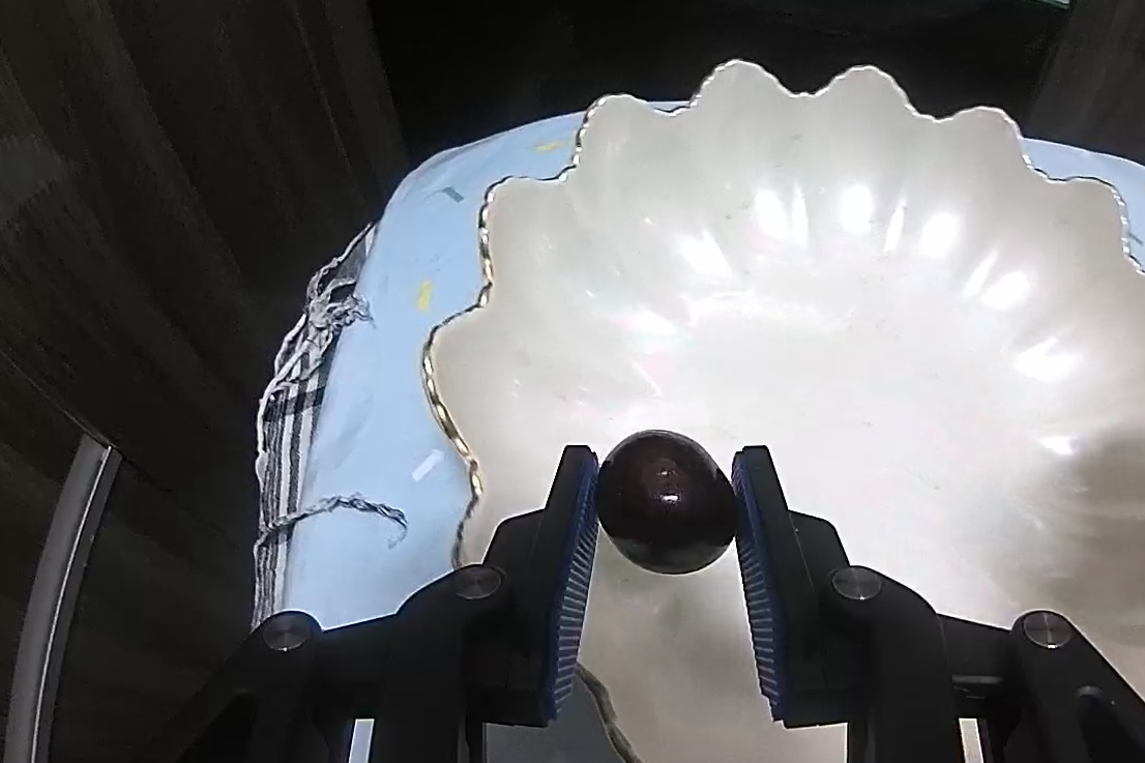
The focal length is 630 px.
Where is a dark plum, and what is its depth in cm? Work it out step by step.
Position in the image: (663, 493)
Endpoints: (617, 445), (713, 561)
Span in the image = √((713 − 617)² + (561 − 445)²) = 151 px
True span ≈ 2.7 cm
Distance = focal length × true span ÷ span in the image = 630 × 2.7 ÷ 151 = 11.3 cm
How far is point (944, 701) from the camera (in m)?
0.051
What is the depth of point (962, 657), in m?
0.062
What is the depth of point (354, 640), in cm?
6.6
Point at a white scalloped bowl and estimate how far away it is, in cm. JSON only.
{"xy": [835, 277], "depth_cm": 26.6}
